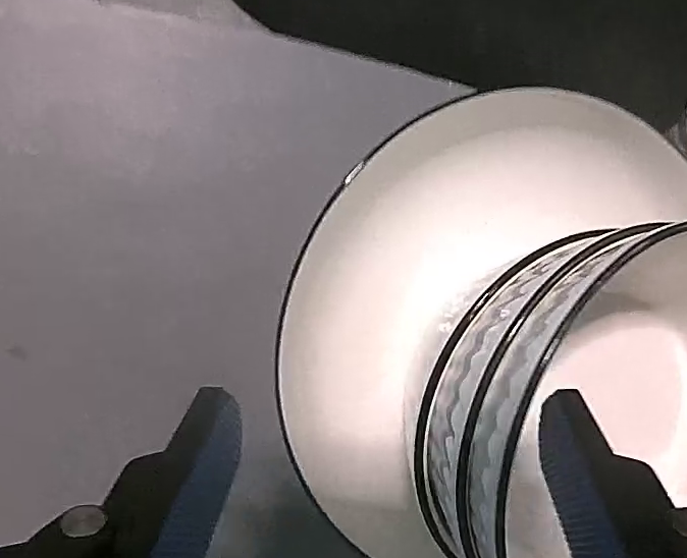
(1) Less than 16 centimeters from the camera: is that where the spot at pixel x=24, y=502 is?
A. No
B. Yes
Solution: A
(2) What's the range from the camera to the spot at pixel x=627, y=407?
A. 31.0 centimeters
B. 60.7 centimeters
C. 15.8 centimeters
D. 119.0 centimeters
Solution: C
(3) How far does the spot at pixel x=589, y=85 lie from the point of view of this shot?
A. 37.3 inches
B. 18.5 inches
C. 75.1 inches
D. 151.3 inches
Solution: B
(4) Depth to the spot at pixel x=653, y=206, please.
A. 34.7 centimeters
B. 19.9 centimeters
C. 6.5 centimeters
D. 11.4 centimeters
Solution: B
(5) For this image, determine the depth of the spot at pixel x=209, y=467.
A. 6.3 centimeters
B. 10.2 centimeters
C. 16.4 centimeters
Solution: B
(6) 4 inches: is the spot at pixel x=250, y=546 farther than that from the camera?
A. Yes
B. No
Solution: A
